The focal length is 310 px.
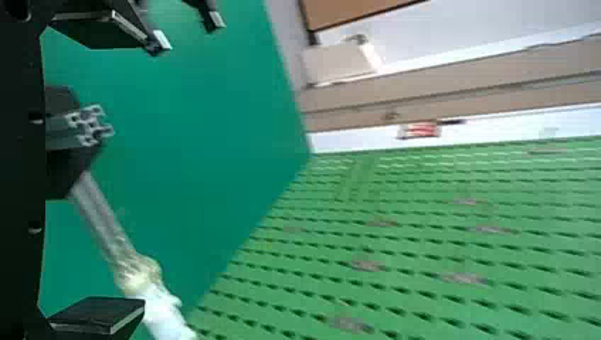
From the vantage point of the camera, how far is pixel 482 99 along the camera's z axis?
163.4 centimetres

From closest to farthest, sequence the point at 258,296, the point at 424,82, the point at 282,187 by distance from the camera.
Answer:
the point at 258,296 < the point at 282,187 < the point at 424,82

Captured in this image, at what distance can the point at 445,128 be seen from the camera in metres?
1.42

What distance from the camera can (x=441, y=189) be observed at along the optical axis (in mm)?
870

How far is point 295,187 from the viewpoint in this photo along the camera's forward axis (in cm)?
112.3

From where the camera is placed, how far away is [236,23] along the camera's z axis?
93.5 cm

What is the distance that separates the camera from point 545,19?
6.873 feet

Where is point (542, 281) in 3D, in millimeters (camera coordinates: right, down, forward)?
(444, 201, 559)

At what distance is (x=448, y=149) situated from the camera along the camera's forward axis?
3.406 ft

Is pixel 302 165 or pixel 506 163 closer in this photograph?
pixel 506 163

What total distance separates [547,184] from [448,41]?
2.08m

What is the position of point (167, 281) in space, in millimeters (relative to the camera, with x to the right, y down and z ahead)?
(-310, 251, 703)

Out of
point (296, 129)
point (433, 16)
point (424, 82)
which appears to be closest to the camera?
point (296, 129)

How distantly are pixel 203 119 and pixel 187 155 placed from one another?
11.2cm

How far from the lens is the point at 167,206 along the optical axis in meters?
0.71

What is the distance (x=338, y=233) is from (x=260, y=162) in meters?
0.35

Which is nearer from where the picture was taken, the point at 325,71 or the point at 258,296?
the point at 258,296

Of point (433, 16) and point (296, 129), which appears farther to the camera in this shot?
point (433, 16)

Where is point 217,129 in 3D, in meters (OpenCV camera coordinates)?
(-0.236, -0.121, 0.856)

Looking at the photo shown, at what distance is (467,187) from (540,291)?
34.8 centimetres

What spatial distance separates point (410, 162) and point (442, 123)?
0.56 meters

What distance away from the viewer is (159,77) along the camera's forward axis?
71.1 cm

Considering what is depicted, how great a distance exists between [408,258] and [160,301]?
0.54 metres
